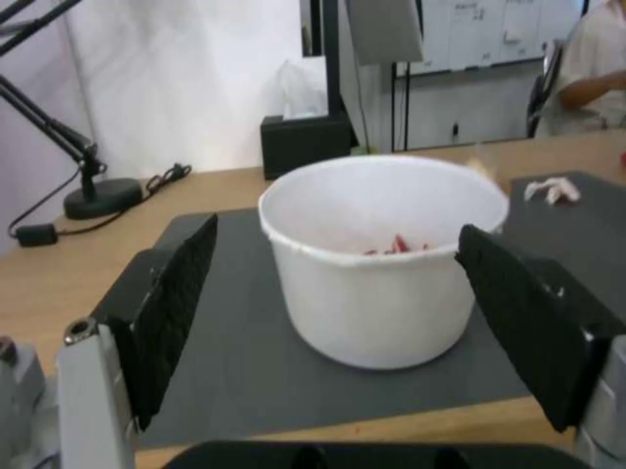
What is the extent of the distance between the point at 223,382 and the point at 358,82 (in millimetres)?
2746

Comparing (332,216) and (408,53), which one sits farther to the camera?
(408,53)

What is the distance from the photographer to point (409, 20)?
158.5cm

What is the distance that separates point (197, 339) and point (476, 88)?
325.3 centimetres

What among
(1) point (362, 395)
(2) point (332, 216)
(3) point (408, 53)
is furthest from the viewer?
(3) point (408, 53)

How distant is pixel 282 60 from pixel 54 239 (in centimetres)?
54.7

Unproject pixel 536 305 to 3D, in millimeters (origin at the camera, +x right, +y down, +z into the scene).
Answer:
(61, 14, 85)

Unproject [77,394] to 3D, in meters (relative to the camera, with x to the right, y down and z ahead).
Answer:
(-0.047, 0.024, 0.063)

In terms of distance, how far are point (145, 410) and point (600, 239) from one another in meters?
0.523

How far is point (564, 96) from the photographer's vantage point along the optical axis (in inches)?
68.14

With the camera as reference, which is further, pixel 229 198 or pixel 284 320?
pixel 229 198

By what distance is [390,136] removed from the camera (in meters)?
2.931

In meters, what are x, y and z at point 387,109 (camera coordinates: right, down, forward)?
(0.683, -0.859, 2.864)

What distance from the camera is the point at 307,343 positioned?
0.988 feet

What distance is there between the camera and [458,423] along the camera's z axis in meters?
0.228

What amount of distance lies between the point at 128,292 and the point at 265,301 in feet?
0.910

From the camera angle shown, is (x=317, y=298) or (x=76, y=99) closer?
(x=317, y=298)

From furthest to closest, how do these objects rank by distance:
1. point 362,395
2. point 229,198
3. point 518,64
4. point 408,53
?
1. point 518,64
2. point 408,53
3. point 229,198
4. point 362,395

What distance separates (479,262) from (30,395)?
0.131 m

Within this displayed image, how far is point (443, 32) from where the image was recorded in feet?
8.569

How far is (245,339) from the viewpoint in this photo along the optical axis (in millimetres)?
313

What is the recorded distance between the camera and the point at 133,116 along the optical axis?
79.0 centimetres

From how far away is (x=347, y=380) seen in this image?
0.865ft
